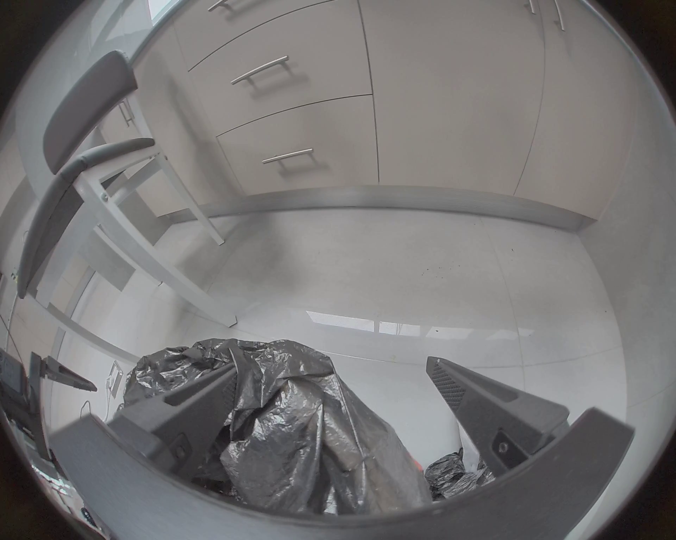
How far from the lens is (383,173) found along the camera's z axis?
16.08 inches

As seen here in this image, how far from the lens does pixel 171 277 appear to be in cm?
24.9

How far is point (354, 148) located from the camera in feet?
1.23

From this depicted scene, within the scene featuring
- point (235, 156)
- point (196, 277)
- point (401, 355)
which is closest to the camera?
point (401, 355)

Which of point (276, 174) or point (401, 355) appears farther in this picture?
point (276, 174)

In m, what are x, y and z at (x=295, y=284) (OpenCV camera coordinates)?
(-0.102, 0.036, 0.443)

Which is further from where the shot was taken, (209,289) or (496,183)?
(209,289)

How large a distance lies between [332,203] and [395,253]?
0.940ft

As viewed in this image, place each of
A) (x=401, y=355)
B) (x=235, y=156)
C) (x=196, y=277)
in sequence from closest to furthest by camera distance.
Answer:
1. (x=401, y=355)
2. (x=235, y=156)
3. (x=196, y=277)

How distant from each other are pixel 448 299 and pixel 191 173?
902 millimetres

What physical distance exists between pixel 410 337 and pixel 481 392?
0.30m

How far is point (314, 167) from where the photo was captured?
44.1 centimetres

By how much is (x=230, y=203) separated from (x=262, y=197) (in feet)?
0.60

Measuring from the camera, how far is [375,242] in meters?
0.48

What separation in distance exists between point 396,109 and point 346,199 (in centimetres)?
31.8

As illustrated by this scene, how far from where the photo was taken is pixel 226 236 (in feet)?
2.10

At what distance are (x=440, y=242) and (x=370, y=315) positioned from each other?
277 millimetres

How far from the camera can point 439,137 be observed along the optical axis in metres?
0.30

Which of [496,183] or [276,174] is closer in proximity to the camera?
[496,183]

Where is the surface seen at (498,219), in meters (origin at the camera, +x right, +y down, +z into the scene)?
(0.522, -0.165, 0.456)

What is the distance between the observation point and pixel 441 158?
33.4 cm

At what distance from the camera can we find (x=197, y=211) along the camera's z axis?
49.5 cm

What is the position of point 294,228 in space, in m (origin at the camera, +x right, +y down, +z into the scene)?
(-0.138, -0.137, 0.582)
